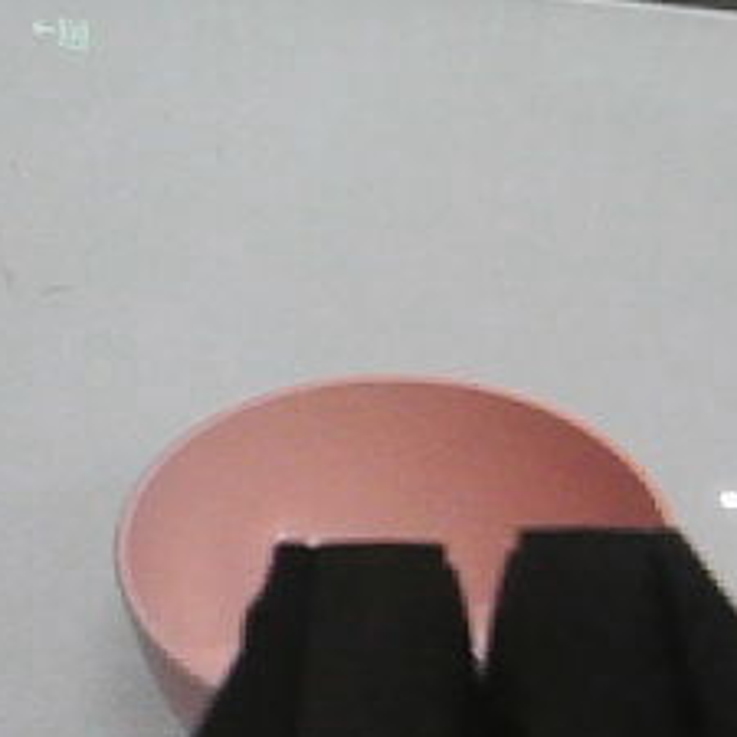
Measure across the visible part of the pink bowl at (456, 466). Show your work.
Physical size ≈ 13.4 cm
Opposite edges: (124, 582), (630, 459)
Size in pixels = √((630 - 124)² + (582 - 459)²) = 521 px
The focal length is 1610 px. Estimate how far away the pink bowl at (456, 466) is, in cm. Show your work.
Distance = focal length · physical size / size in pixels = 1610 · 13.4 / 521 = 41.4 cm
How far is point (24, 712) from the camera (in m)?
0.414
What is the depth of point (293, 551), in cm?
11.2
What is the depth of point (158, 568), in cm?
41.6
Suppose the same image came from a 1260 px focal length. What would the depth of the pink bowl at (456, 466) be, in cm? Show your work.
Distance = focal length · physical size / size in pixels = 1260 · 13.4 / 521 = 32.4 cm
